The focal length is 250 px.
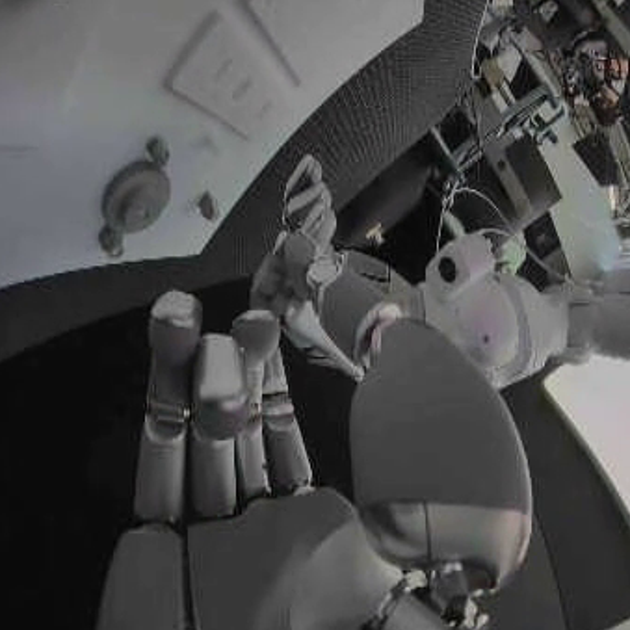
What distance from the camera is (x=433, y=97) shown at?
0.399m

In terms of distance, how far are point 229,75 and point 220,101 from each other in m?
0.019

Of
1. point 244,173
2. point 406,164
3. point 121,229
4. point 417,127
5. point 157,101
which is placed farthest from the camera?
point 406,164

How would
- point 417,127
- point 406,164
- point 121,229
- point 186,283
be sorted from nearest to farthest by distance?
point 121,229, point 186,283, point 417,127, point 406,164

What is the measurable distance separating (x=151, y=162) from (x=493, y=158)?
4.270 ft

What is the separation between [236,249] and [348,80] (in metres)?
0.294

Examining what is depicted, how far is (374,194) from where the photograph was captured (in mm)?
1272

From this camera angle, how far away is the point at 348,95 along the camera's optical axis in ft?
0.892

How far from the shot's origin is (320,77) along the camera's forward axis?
21.4 centimetres

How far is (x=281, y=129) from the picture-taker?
9.89 inches

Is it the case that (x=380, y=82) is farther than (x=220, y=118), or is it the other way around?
(x=380, y=82)

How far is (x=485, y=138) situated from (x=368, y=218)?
2.303 feet

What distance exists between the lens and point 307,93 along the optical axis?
0.744 feet

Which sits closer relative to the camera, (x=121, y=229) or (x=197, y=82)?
(x=197, y=82)

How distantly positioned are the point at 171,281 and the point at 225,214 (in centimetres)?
12.6

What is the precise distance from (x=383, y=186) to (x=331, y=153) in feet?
3.295

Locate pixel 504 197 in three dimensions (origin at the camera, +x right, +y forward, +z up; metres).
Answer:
(0.882, 0.944, 0.463)

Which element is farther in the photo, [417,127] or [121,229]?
[417,127]

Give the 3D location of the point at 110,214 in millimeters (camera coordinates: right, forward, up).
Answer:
(-161, 155, 68)

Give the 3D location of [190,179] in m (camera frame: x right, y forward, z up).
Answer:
(-0.121, 0.217, 0.109)

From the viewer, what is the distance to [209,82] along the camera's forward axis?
14.2cm

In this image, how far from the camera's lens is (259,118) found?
0.210 meters

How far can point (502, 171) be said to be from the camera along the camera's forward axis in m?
0.899
